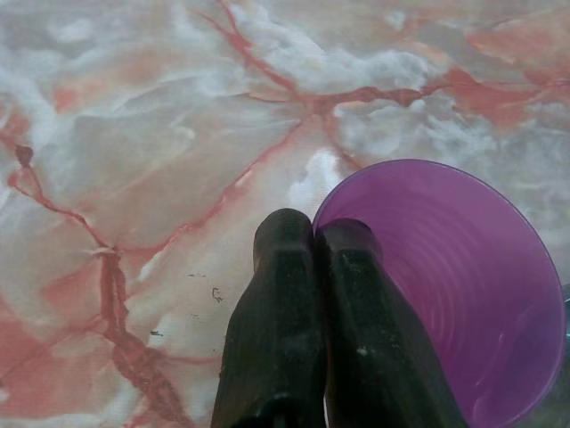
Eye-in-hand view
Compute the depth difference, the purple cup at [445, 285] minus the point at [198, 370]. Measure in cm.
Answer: -2.8 centimeters
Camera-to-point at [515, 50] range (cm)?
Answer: 28.2 centimeters
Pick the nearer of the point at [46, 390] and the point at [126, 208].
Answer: the point at [46, 390]
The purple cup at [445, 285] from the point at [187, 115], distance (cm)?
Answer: 17.4 centimeters
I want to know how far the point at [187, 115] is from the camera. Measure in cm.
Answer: 22.3 centimeters
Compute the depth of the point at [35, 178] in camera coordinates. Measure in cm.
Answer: 19.5 centimeters
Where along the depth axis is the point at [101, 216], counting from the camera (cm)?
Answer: 18.9 centimeters
